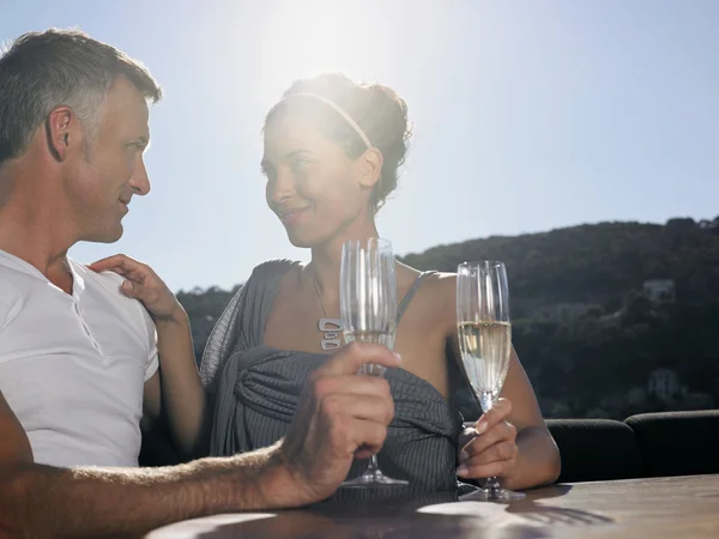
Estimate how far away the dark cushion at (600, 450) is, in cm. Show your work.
Endpoints: (547, 420), (641, 474)
Real span ≈ 33.6 cm
Apparent span = √((641 - 547)² + (474 - 420)²) = 108 px
Focal length ≈ 810 px
Distance from the camera = focal length · real span / apparent span = 810 · 33.6 / 108 = 252.0 cm
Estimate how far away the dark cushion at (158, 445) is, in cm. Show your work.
Endpoints: (161, 417), (161, 466)
Real span ≈ 11.1 cm
Apparent span = 466 - 417 = 49 px
Distance from the camera = focal length · real span / apparent span = 810 · 11.1 / 49 = 183.5 cm
